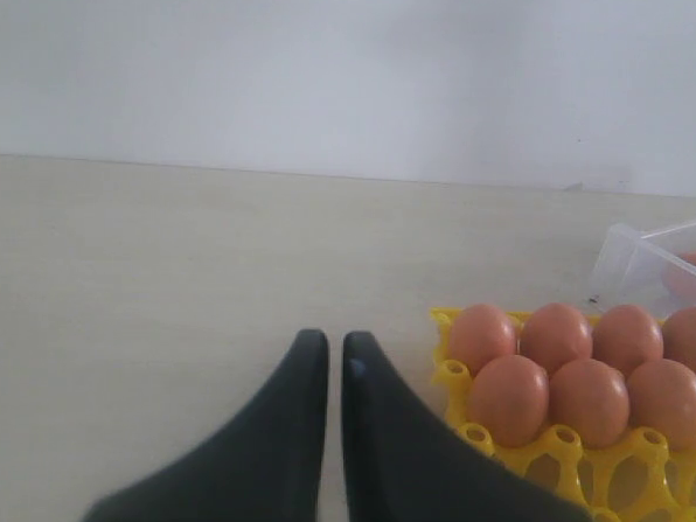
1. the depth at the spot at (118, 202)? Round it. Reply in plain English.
The spot at (118, 202) appears at a camera distance of 53 cm.
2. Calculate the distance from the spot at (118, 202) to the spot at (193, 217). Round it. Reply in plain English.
The distance separating the spot at (118, 202) and the spot at (193, 217) is roughly 7 cm.
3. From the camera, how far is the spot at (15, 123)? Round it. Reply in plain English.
In camera coordinates, the spot at (15, 123) has a depth of 58 cm.
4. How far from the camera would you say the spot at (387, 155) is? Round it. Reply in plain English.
From the viewpoint of this photo, the spot at (387, 155) is 62 cm away.
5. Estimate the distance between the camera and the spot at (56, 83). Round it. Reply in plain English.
The range from the camera to the spot at (56, 83) is 56 cm.
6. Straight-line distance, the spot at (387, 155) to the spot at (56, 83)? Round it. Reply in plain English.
The actual distance between the spot at (387, 155) and the spot at (56, 83) is close to 34 cm.
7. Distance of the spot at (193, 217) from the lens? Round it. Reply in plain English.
In this image, the depth of the spot at (193, 217) is roughly 51 cm.
